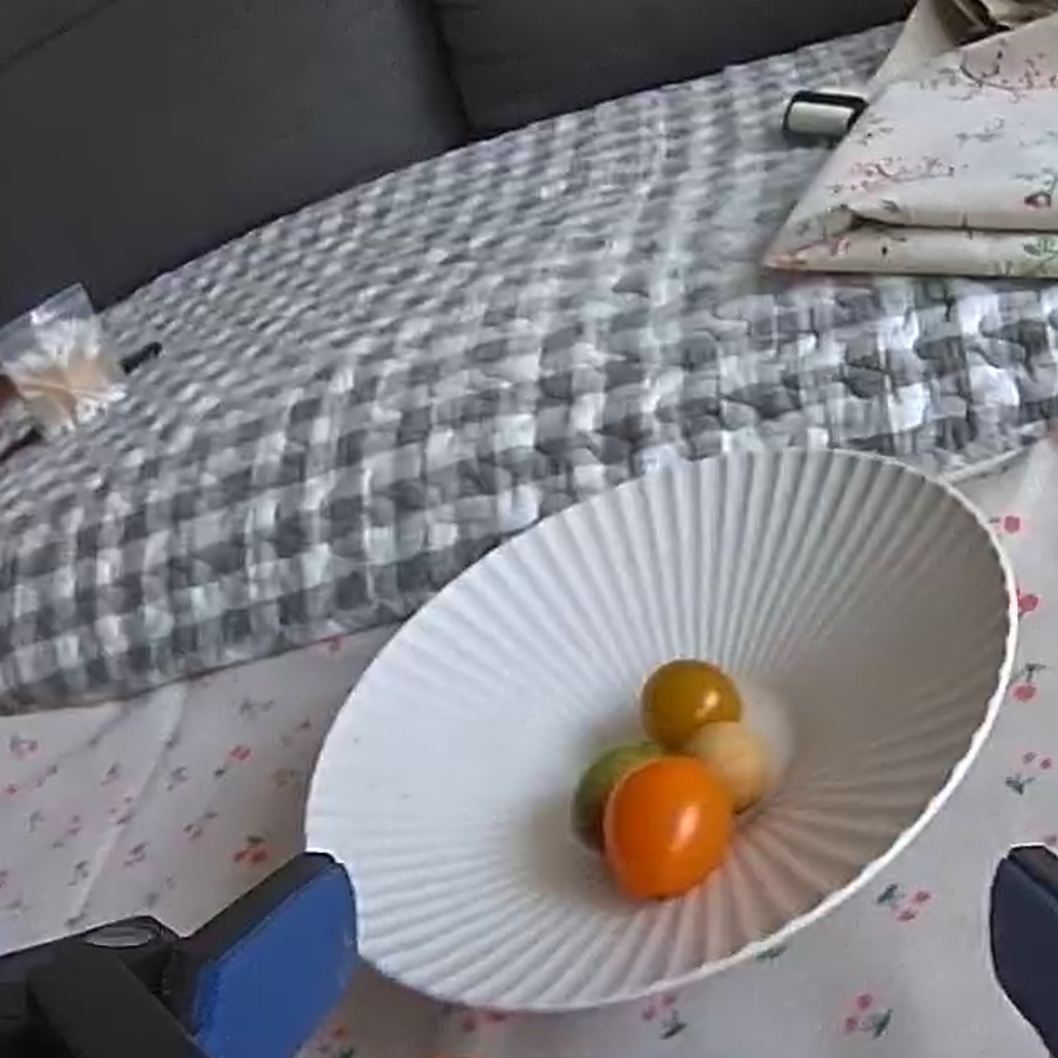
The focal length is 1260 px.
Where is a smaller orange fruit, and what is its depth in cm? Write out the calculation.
Location: (668, 814)
Edges: (668, 757), (668, 897)
Size in the image = 897 − 757 = 140 px
Real size ≈ 3.6 cm
Distance = focal length × real size / size in the image = 1260 × 3.6 / 140 = 32.4 cm
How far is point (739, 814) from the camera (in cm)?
34.9
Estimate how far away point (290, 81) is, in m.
0.94
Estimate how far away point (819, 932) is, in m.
0.31
